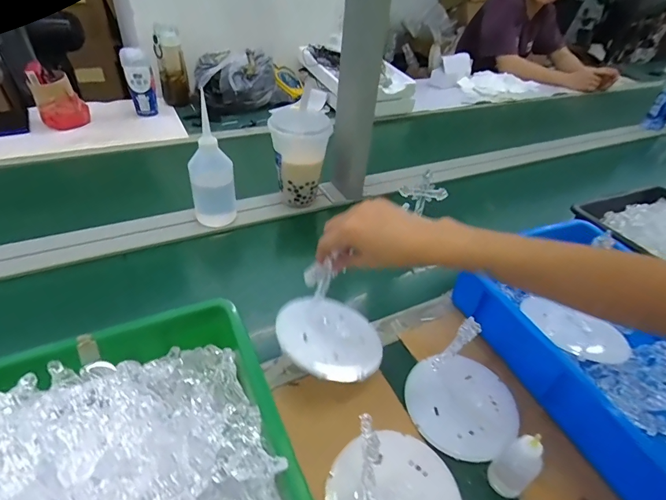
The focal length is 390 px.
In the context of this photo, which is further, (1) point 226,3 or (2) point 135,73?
(1) point 226,3

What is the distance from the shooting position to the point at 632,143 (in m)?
1.20

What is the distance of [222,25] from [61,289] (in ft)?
3.73

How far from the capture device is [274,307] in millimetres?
841

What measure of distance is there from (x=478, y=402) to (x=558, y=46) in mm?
2312

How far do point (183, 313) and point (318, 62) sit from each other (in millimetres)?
1074

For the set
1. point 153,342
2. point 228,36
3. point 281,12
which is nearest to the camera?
point 153,342

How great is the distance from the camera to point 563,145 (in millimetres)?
1130

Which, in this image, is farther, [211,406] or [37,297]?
[37,297]

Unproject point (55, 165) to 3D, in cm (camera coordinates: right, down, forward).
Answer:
(-65.2, -19.8, 91.9)

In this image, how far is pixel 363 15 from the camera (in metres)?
0.64

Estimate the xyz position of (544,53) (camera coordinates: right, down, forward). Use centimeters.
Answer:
(119.5, -110.7, 220.5)

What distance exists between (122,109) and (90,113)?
0.262 ft

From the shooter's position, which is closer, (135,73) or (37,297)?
(37,297)

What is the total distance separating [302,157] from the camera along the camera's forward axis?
2.348 feet

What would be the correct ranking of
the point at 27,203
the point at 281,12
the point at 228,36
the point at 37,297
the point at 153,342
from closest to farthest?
the point at 153,342
the point at 37,297
the point at 27,203
the point at 281,12
the point at 228,36

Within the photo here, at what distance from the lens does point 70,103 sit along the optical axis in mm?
948

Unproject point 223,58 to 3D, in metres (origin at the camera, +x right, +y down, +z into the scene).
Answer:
(-0.315, -0.551, 1.125)

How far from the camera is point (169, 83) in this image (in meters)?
1.13

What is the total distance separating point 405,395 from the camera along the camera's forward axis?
1.557ft

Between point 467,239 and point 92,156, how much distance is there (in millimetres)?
932

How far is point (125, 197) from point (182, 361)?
72.1 cm

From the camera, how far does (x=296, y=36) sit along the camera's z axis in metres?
1.35
